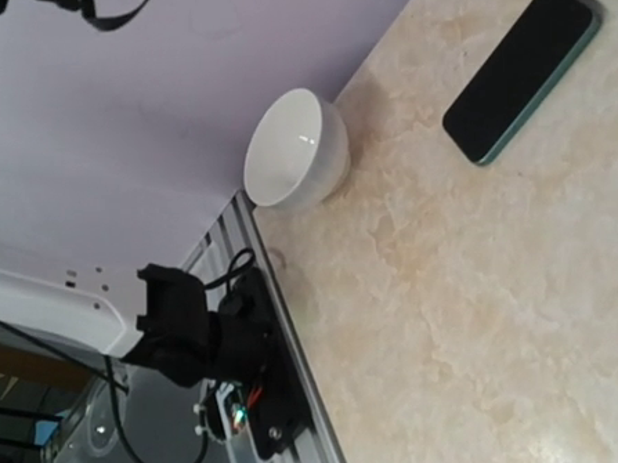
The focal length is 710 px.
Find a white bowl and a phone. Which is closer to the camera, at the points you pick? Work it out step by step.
White bowl: at (297, 152), depth ≈ 69.4 cm
Phone: at (556, 28), depth ≈ 51.4 cm
Comparison: 51.4 < 69.4
Closer: phone
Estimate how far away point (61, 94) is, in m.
0.687
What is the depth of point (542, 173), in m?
0.490
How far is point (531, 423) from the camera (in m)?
0.422
